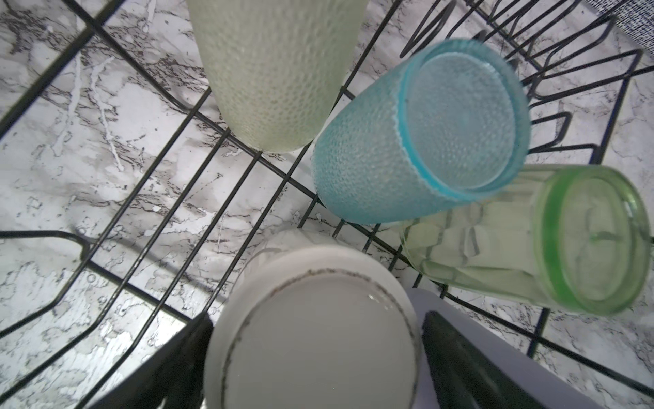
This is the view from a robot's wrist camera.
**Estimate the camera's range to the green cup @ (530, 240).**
9.5 centimetres.

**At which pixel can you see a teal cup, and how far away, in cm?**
(407, 141), 7.5 centimetres

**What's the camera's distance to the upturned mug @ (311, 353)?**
7.7 centimetres.

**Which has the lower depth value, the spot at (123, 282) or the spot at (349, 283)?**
The spot at (349, 283).

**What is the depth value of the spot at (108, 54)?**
16.8 centimetres.

